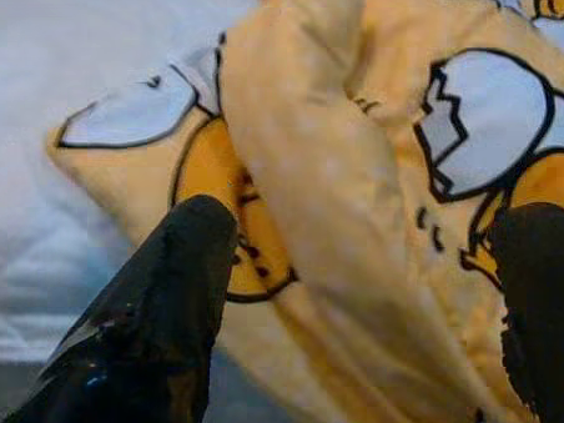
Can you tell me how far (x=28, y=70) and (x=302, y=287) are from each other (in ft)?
1.30

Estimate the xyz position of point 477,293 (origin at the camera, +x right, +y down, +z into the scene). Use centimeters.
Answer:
(10.5, 4.4, 26.6)

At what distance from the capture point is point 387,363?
30.5cm

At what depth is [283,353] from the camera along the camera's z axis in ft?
1.05

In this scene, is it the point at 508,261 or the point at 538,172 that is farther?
the point at 538,172

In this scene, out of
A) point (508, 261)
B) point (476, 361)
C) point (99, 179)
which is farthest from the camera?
point (99, 179)

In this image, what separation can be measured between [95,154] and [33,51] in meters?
0.26

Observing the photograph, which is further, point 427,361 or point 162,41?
point 162,41

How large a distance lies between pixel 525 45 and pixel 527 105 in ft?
0.21

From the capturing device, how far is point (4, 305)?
15.19 inches

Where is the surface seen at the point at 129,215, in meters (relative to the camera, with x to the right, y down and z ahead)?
(-0.104, 0.002, 0.358)

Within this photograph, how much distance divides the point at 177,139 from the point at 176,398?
318 millimetres

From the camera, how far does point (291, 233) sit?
315 millimetres

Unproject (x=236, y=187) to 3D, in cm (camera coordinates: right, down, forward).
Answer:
(-3.0, -1.6, 34.6)

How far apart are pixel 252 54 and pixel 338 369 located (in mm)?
225

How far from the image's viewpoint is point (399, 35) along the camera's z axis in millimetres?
402

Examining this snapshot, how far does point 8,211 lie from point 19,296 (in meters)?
0.07

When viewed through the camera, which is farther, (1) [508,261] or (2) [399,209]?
(2) [399,209]

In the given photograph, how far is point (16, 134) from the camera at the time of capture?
45.0cm

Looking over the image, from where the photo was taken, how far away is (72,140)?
15.59 inches

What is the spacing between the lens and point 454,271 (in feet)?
0.88

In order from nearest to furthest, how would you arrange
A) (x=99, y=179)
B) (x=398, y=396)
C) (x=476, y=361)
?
(x=476, y=361) → (x=398, y=396) → (x=99, y=179)

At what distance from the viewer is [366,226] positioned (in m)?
0.28
